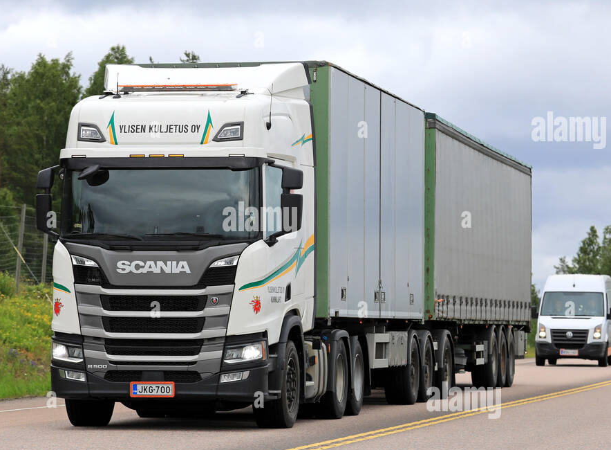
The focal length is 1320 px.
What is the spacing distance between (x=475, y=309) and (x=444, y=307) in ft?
9.30

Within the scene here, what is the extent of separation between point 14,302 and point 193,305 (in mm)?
17867

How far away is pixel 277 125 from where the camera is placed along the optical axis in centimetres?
1618

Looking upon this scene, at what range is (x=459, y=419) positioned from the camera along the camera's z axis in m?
18.6

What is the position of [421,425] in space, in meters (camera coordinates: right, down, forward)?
(1.53, 2.62, 17.37)

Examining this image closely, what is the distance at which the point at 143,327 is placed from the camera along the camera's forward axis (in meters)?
15.3

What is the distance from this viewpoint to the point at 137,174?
1560 cm

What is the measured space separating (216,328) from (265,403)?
133 centimetres

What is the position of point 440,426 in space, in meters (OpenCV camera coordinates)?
(1.75, 2.61, 17.18)

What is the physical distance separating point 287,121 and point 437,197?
6948 millimetres

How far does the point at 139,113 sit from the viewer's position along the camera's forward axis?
1592 cm

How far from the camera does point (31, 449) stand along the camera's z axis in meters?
13.3

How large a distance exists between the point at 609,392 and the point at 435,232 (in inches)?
253

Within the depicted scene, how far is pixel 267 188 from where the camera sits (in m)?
15.7

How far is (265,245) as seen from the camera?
607 inches

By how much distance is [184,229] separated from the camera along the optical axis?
15.3 meters

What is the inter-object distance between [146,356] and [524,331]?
1859 cm

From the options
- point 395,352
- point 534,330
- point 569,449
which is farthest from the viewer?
point 534,330

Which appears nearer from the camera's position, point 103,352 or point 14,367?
point 103,352

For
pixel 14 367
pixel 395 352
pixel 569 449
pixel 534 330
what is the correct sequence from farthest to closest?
1. pixel 534 330
2. pixel 14 367
3. pixel 395 352
4. pixel 569 449

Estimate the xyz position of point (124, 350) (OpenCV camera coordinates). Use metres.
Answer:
(-2.11, 1.46, 15.36)

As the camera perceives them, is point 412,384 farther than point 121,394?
Yes

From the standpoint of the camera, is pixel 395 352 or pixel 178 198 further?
pixel 395 352
